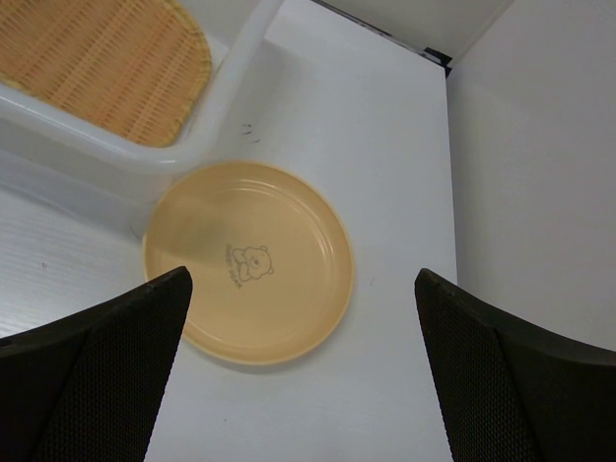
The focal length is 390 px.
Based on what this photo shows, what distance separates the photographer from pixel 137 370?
0.347 ft

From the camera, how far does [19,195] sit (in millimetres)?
324

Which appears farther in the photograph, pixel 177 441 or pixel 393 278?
pixel 393 278

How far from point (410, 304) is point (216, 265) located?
0.715 feet

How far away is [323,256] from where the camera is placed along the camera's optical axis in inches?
16.04

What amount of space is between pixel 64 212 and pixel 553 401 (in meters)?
0.370

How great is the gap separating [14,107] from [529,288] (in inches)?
18.40

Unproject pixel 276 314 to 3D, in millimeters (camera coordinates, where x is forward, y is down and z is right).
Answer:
(365, 78, -29)

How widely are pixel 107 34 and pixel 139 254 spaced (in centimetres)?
23.4

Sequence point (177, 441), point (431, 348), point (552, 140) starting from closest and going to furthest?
point (431, 348) → point (177, 441) → point (552, 140)

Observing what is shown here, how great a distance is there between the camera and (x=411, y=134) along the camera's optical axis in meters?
0.553

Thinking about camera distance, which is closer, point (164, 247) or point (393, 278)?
point (164, 247)

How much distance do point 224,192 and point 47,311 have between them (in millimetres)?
180

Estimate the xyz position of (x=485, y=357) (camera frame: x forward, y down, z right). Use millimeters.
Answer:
(86, 29, 40)

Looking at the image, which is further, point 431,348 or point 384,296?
point 384,296

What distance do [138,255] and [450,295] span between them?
0.299m

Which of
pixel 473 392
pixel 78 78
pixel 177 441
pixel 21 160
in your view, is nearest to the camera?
pixel 473 392

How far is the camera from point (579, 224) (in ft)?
1.217

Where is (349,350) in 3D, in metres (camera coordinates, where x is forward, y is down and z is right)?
(0.382, 0.118, 0.041)

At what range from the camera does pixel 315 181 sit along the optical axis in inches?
17.76

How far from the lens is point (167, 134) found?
38.0cm

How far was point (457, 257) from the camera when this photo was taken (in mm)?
516

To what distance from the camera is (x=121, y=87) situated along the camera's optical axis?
383 millimetres
